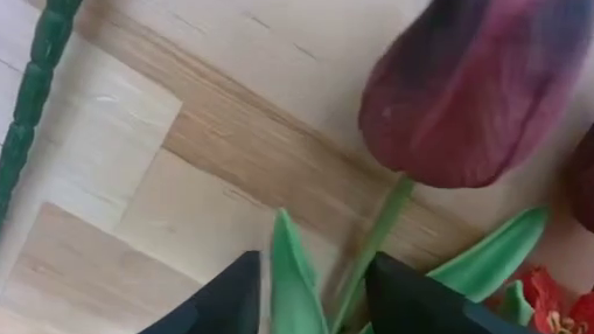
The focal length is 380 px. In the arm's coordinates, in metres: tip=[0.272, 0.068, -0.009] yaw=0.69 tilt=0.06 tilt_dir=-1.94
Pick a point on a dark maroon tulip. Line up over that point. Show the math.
Dark maroon tulip: pixel (475, 85)
Spot straight below the gripper: (321, 267)
Error right in the picture ≈ 0.024 m
Error up in the picture ≈ 0.053 m
Picture right, in the arm's axes = (cos(yaw), sin(yaw)) = (cos(0.69), sin(0.69)) = (0.771, 0.637)
Picture up, in the arm's axes = (-sin(yaw), cos(yaw)) = (-0.637, 0.771)
Move = error right · picture right + error up · picture up = 0.024 · (0.771, 0.637) + 0.053 · (-0.637, 0.771) = (-0.015, 0.056) m
Goal = tip + move = (0.272, 0.068) + (-0.015, 0.056) = (0.257, 0.124) m
Distance to move = √((-0.015)² + 0.056²) = 0.058 m
Already lined up (within 0.02 m)? 0.058 ≥ 0.02, so no
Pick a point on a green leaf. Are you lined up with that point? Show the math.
Green leaf: pixel (294, 314)
Spot straight below the gripper: (321, 267)
Error right in the picture ≈ -0.008 m
Error up in the picture ≈ -0.011 m
Picture right, in the arm's axes = (cos(yaw), sin(yaw)) = (cos(0.69), sin(0.69)) = (0.771, 0.637)
Picture up, in the arm's axes = (-sin(yaw), cos(yaw)) = (-0.637, 0.771)
Move = error right · picture right + error up · picture up = -0.008 · (0.771, 0.637) + (-0.011) · (-0.637, 0.771) = (0.001, -0.014) m
Goal = tip + move = (0.272, 0.068) + (0.001, -0.014) = (0.273, 0.054) m
Distance to move = √(0.001² + (-0.014)²) = 0.014 m
Lined up (within 0.02 m)? 0.014 < 0.02, so yes
